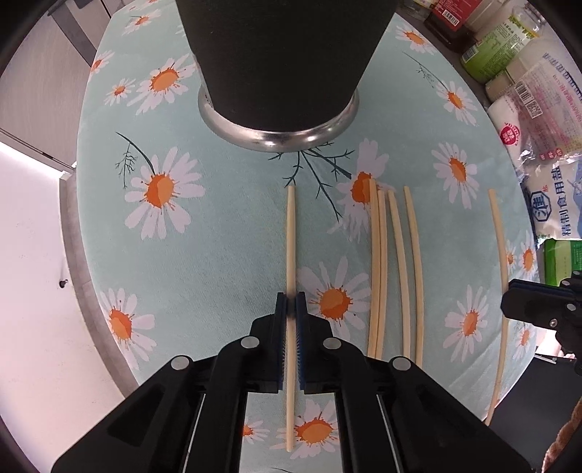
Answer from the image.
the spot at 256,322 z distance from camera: 0.098 m.
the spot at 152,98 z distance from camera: 0.128 m.
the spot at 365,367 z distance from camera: 0.064 m.
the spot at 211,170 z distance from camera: 0.130 m.
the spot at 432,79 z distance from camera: 0.155 m.
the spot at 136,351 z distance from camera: 0.117 m.
